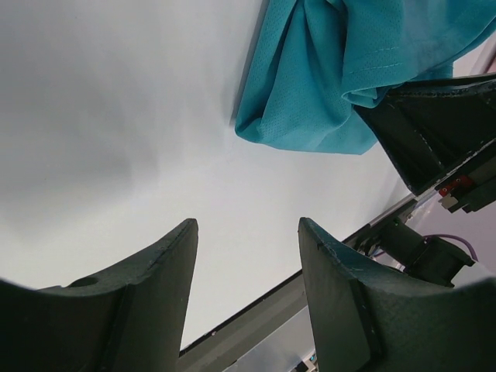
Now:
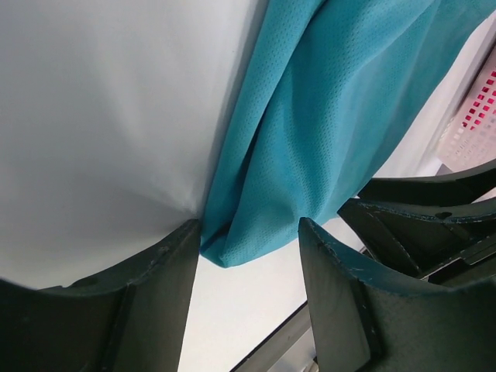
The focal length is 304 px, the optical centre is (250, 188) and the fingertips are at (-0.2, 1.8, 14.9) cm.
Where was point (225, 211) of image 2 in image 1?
[263, 91]
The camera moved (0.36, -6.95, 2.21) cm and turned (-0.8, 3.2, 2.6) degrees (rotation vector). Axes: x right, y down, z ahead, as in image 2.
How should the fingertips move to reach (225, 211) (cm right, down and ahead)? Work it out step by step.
Match in image 1: (263, 91)
Lens distortion: small
Without the rotation = (263, 91) rotated by (0.8, -3.2, -2.6) degrees = (242, 86)
Shift in y = 86 − 211 = -125 px
Pixels from centre = 86 − 188 = -102 px
Depth = (focal length × move down − pixels from centre × move ahead) ÷ shift = (304 × (-6.95) − (-102) × 2.21) ÷ (-125) = (-2112.8 − (-225.42)) ÷ (-125) = -1887.38 ÷ (-125) = 15.1 cm
Right of the camera = (x − centre x) × depth ÷ focal length = (225 − 250) × 15.1 ÷ 304 = -1.2 cm
Down from the camera = (y − centre y) × depth ÷ focal length = (211 − 188) × 15.1 ÷ 304 = 1.1 cm
From the fingertips = (right, down, depth) − fingertips = (-1.2, 1.1, 15.1) − (-0.2, 1.8, 14.9) = (-1.0, -0.7, 0.2) cm
Between the fingers? maybe
